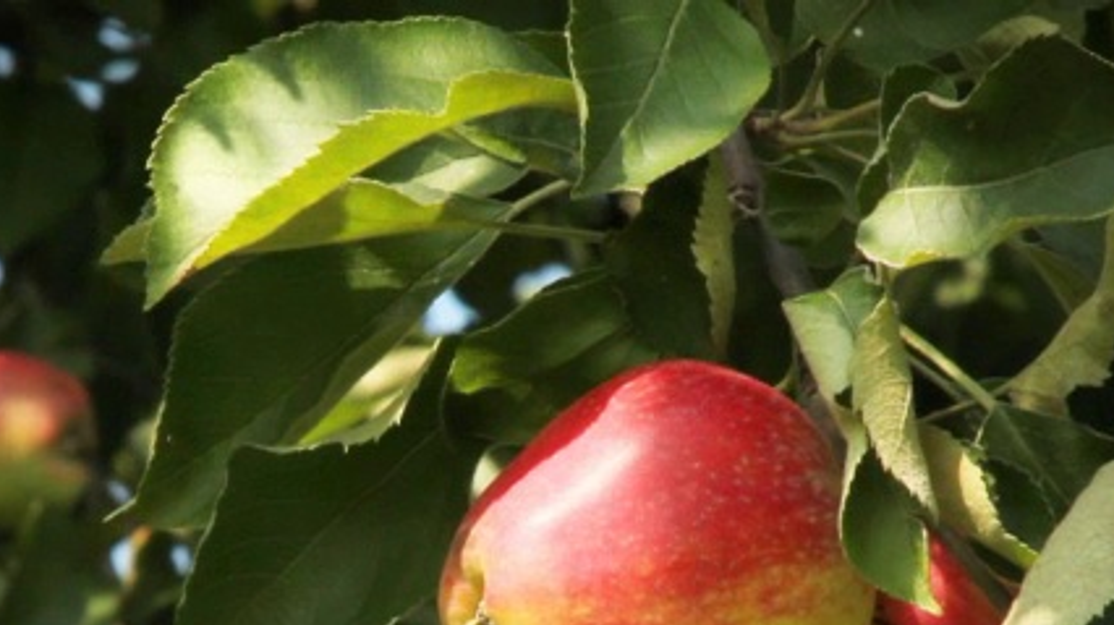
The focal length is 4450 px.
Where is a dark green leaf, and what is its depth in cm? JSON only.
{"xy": [299, 364], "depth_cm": 84.0}
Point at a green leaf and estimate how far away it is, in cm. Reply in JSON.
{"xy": [320, 124], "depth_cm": 78.9}
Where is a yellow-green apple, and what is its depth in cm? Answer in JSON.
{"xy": [660, 571], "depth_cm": 76.8}
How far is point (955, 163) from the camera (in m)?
0.79
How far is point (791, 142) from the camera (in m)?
0.85
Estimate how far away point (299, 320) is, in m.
0.84
